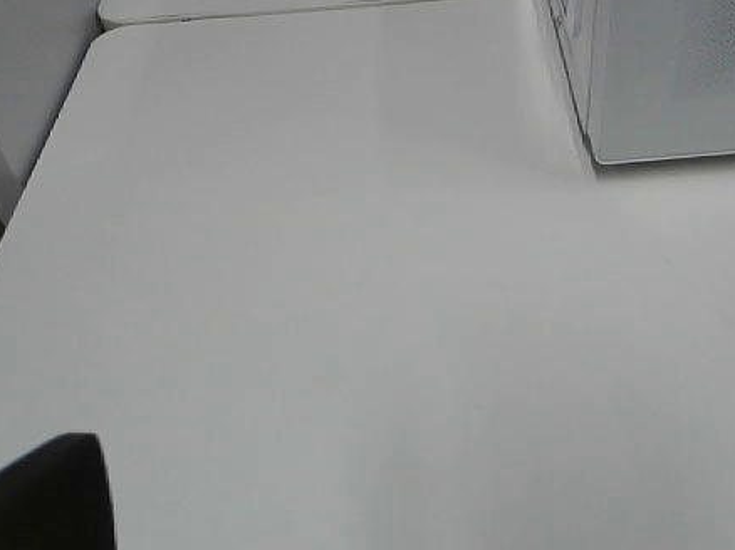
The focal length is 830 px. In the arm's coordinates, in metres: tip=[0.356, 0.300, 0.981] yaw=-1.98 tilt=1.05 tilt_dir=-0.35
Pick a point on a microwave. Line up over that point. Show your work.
Microwave: pixel (724, 31)
Where the gripper would land: below the image
Error right in the image ~ 0.134 m
Error up in the image ~ 0.321 m
Image right, in the arm's axes = (cos(yaw), sin(yaw)) = (cos(-1.98), sin(-1.98)) = (-0.398, -0.917)
Image up, in the arm's axes = (-sin(yaw), cos(yaw)) = (0.917, -0.398)
Move = error right * image right + error up * image up = 0.134 * (-0.398, -0.917) + 0.321 * (0.917, -0.398) = (0.241, -0.251) m
Goal = tip + move = (0.356, 0.300) + (0.241, -0.251) = (0.597, 0.049) m
Length of the move = sqrt(0.241**2 + (-0.251)**2) = 0.348 m
Lined up to begin with (within 0.02 m)? 0.348 >= 0.02, so no
